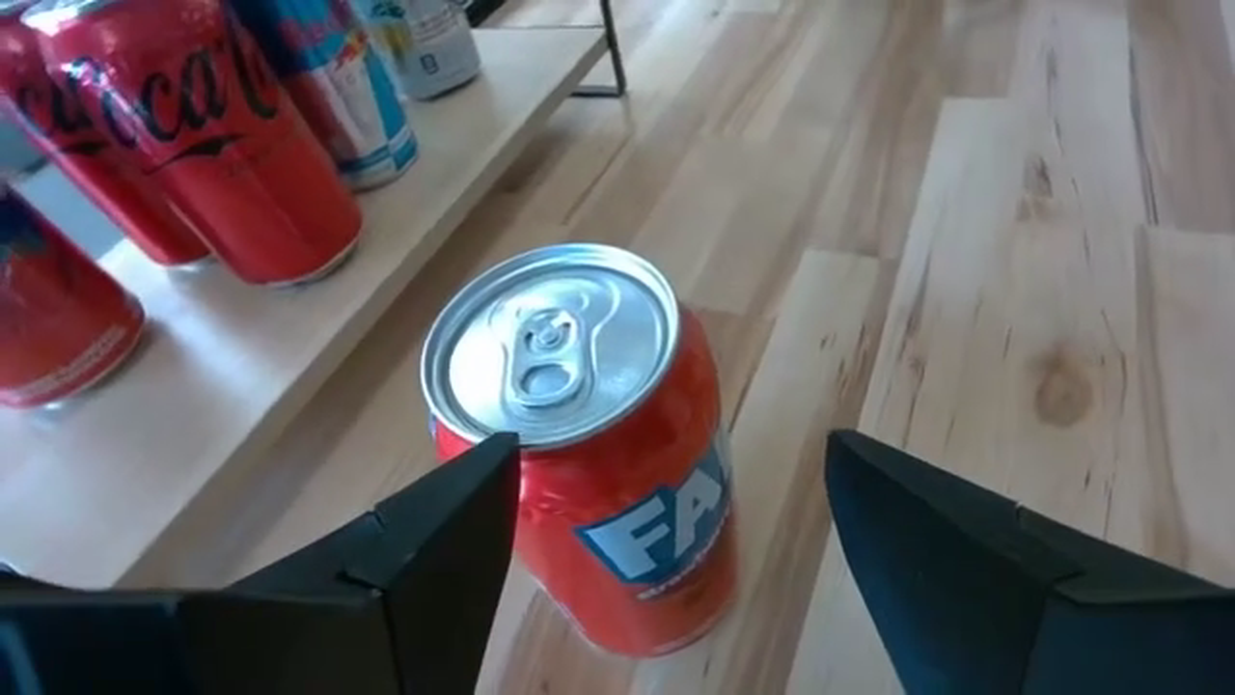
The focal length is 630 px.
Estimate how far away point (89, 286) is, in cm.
26.0
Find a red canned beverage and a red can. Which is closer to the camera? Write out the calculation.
Red canned beverage: at (41, 105), depth ≈ 24.8 cm
Red can: at (161, 60), depth ≈ 21.1 cm
Compare the depths: 21.1 < 24.8
Closer to the camera: red can
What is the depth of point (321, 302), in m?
0.281
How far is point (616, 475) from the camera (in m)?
0.115
